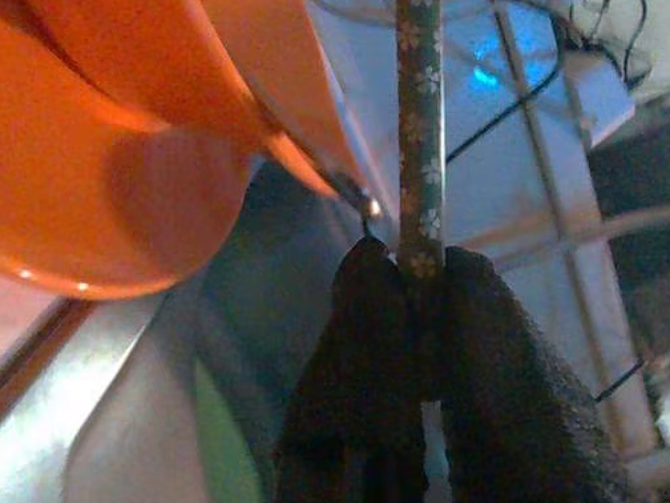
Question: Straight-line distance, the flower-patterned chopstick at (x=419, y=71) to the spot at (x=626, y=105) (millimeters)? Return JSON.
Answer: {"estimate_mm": 467}

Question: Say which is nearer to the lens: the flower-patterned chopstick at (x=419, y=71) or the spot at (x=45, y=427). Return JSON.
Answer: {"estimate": "flower-patterned chopstick at (x=419, y=71)"}

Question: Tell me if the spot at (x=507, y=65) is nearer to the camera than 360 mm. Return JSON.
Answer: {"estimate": false}

